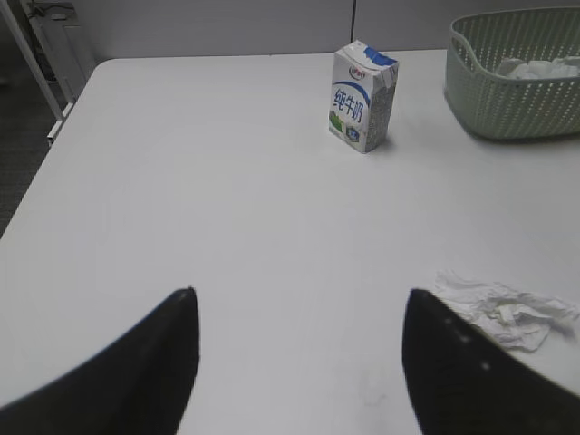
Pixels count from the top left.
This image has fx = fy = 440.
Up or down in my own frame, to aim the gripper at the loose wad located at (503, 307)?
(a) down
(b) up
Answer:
(a) down
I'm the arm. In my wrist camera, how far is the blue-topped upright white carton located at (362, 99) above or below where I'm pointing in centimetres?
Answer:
Up by 1.2 cm
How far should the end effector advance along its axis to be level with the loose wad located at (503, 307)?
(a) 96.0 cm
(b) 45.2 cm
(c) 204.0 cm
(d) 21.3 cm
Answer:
(d) 21.3 cm
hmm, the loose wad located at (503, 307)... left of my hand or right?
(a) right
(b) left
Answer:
(a) right
